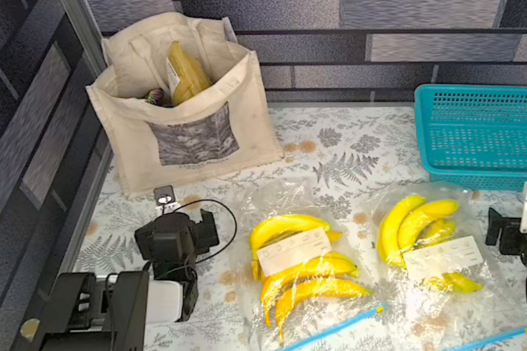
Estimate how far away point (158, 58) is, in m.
1.045
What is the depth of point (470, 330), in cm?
88.0
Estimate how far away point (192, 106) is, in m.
0.849
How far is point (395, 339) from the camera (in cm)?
86.6
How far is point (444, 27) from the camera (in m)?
1.111
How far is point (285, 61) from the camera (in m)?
1.171
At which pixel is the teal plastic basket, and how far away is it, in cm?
(474, 138), 117.0 cm
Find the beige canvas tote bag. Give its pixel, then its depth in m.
(185, 102), 0.846 m
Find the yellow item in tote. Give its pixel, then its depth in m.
(193, 76), 0.957 m
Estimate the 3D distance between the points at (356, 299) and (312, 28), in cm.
60.1
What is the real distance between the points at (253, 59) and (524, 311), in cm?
69.3
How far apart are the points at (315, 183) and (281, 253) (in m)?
0.229
